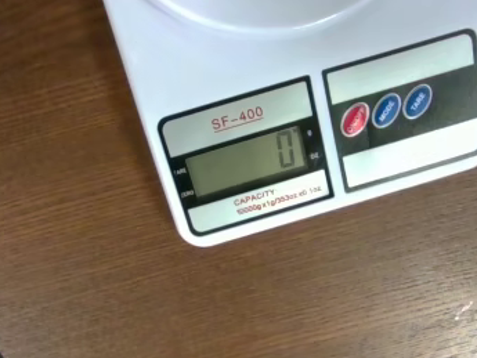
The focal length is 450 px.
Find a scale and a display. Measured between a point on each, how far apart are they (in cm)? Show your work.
Scale: at (310, 76), depth ≈ 19.1 cm
Display: at (267, 155), depth ≈ 19.9 cm
Difference in the image plane ≈ 3.7 cm
Depth difference = 19.9 − 19.1 = 0.8 cm
Total distance = √(difference in the image plane² + depth difference²) = √(3.7² + 0.8²) = 3.8 cm
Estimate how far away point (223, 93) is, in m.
0.190
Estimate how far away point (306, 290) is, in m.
0.233
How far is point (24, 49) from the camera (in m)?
0.203
